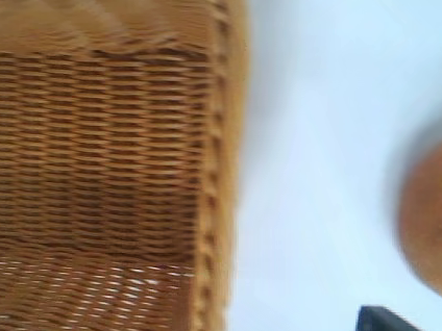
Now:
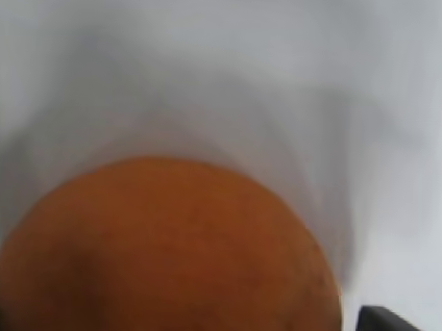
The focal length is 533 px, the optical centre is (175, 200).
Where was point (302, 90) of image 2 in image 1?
out of view
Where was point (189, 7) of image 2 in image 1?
out of view
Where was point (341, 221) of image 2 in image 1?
out of view
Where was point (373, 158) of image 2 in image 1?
out of view
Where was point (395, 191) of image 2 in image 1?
out of view
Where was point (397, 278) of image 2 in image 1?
out of view
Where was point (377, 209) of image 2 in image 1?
out of view
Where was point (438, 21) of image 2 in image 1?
out of view
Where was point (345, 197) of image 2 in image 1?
out of view
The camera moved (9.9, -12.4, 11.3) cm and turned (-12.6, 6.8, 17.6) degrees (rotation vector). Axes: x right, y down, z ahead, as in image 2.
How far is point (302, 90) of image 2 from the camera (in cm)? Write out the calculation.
Match in image 1: out of view, so can't triangulate
Estimated depth ≈ 12.7 cm
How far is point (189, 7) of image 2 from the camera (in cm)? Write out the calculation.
Match in image 1: out of view, so can't triangulate
Estimated depth ≈ 12.2 cm
